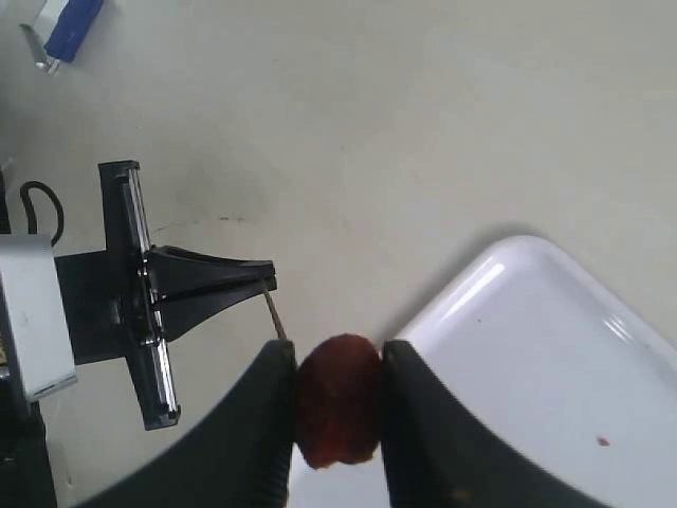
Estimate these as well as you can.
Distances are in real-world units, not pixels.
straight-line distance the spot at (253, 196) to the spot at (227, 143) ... 3.7 inches.
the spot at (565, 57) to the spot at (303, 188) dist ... 8.9 inches.
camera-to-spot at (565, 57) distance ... 13.3 inches.
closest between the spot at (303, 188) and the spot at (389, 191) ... The spot at (389, 191).
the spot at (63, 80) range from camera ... 40.3 inches.
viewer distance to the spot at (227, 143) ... 22.3 inches.
